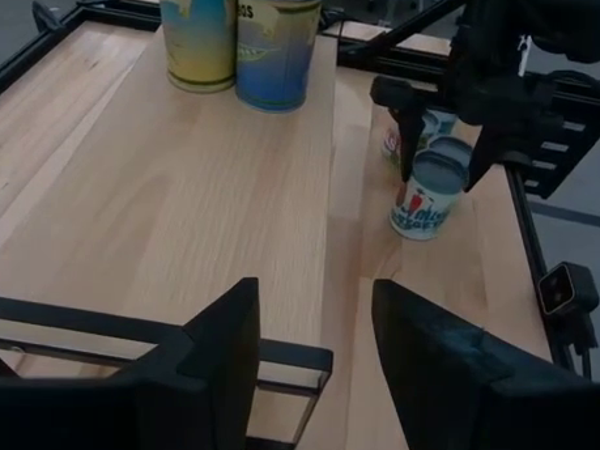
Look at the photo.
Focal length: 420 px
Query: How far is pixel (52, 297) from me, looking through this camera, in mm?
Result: around 237 millimetres
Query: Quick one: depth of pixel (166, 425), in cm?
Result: around 4 centimetres
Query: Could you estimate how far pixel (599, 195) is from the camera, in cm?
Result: around 195 centimetres
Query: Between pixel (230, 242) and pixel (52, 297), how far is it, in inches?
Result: around 4 inches
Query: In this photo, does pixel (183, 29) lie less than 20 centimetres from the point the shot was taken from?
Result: no
